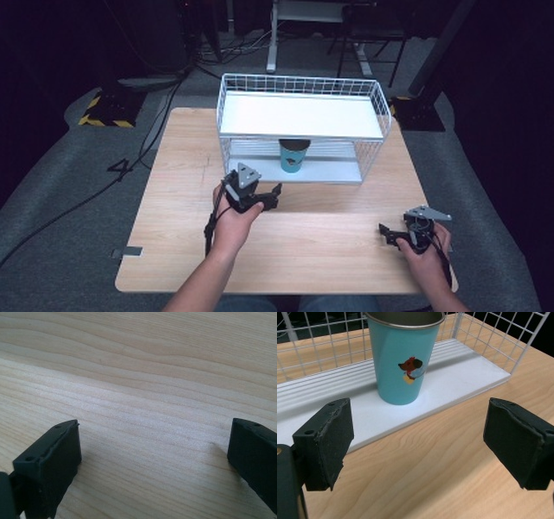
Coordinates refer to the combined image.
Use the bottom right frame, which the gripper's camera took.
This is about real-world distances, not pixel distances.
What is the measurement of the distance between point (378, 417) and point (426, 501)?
4.90 inches

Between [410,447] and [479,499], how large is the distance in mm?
96

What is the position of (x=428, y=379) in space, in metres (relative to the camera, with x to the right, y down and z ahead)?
(0.021, -0.063, 0.329)

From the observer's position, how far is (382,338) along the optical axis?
0.646 feet

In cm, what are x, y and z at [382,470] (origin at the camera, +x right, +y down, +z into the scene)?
(-3.8, 6.3, 21.0)

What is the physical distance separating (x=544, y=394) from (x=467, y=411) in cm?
16.8

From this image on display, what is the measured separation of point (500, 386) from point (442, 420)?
0.501 ft

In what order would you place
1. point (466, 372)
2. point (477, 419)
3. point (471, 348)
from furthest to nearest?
point (471, 348) → point (466, 372) → point (477, 419)

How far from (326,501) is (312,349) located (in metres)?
0.30

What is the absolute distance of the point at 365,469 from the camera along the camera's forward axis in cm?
20.9

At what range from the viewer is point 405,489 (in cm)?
20.0

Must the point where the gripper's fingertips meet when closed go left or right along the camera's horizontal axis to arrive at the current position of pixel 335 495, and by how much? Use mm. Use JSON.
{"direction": "left", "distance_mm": 81}

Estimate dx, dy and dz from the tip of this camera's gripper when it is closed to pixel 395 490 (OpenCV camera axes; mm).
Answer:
(-21, 84, 90)

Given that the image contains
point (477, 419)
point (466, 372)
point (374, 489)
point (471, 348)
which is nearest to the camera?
point (374, 489)

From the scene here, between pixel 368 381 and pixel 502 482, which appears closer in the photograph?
pixel 502 482

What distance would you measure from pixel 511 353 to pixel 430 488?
38.5 centimetres

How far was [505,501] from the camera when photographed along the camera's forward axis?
0.675 feet

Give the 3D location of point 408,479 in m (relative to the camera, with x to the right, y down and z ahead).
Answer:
(-0.008, 0.071, 0.208)

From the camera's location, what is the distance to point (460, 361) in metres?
0.39

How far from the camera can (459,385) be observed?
0.33 metres

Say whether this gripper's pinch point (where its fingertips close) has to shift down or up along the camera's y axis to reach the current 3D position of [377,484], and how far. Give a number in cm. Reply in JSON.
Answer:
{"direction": "down", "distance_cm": 7.9}

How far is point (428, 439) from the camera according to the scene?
247 mm

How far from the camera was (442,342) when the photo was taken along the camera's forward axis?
1.434ft

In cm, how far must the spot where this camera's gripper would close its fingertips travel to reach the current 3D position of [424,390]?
20.4

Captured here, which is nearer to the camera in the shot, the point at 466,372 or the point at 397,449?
the point at 397,449

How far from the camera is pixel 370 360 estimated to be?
0.35 m
